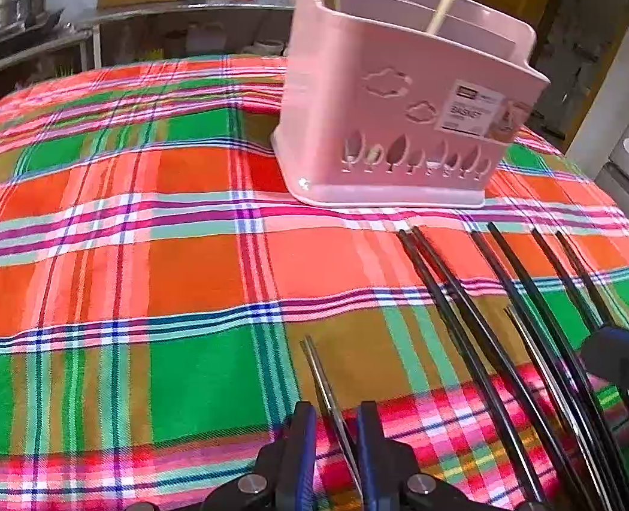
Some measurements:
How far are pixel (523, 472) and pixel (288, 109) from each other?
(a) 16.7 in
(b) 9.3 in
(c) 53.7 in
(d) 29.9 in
(b) 9.3 in
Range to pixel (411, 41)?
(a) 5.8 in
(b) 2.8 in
(a) 5.8 in
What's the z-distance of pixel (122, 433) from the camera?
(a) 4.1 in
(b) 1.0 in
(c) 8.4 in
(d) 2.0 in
(a) 4.1 in
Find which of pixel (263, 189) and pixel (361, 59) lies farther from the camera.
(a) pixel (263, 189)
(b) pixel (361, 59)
(a) pixel (263, 189)
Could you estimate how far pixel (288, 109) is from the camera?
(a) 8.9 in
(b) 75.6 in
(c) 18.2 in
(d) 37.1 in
(a) 8.9 in
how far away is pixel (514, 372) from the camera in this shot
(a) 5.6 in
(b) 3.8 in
(a) 5.6 in
